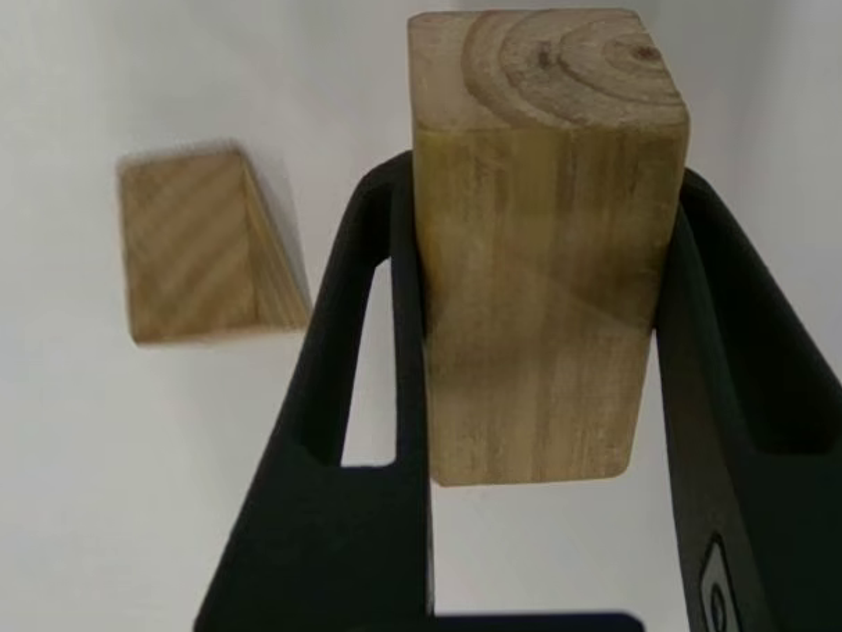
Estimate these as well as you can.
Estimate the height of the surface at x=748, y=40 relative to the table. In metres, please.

Its height is 0.000 m.

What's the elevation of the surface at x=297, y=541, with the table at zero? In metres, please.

It's 0.103 m up.

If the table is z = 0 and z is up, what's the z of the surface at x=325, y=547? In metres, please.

It's 0.104 m up.

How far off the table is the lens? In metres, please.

It's 0.144 m up.

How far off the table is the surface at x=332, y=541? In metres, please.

Its height is 0.103 m.

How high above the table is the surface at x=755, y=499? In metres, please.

Its height is 0.100 m.

